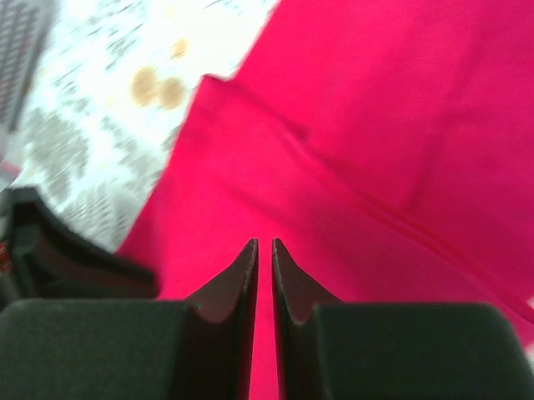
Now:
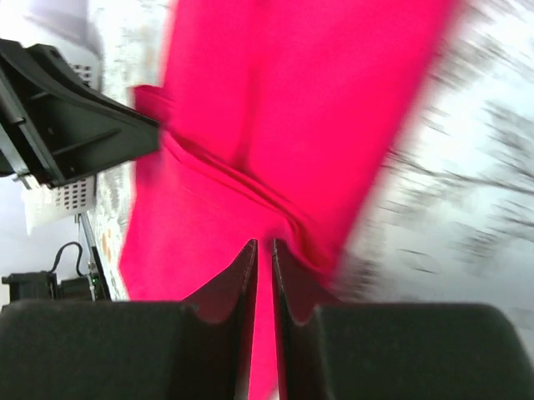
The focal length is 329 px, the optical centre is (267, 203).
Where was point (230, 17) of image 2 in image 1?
[395, 77]
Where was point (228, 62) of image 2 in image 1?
[383, 119]
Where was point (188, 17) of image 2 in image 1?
[315, 45]
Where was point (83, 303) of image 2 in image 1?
on the gripper
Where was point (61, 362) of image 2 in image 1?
on the gripper
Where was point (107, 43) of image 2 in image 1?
out of view
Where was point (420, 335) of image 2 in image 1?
on the gripper
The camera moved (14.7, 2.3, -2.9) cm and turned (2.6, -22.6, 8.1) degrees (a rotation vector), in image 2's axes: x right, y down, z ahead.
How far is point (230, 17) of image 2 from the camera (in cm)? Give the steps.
Match in image 1: (395, 77)
Lens distortion: small
Corrected for the turn = (395, 77) rotated by (-2.6, 22.6, -8.1) degrees = (551, 31)
Disparity in x = 551 - 230 = 321 px
Pixels from centre = 551 - 267 = 284 px
Depth = (focal length * move right - pixels from centre * move ahead) / disparity = (329 * 14.7 - 284 * (-2.9)) / 321 = (4836.3 - (-823.6)) / 321 = 5659.9 / 321 = 17.6 cm
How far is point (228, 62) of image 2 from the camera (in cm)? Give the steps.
Match in image 1: (383, 119)
Lens distortion: small
Corrected for the turn = (383, 119) rotated by (-2.6, 22.6, -8.1) degrees = (542, 86)
Disparity in x = 542 - 228 = 314 px
Pixels from centre = 542 - 267 = 275 px
Depth = (focal length * move right - pixels from centre * move ahead) / disparity = (329 * 14.7 - 275 * (-2.9)) / 314 = (4836.3 - (-797.5)) / 314 = 5633.8 / 314 = 17.9 cm
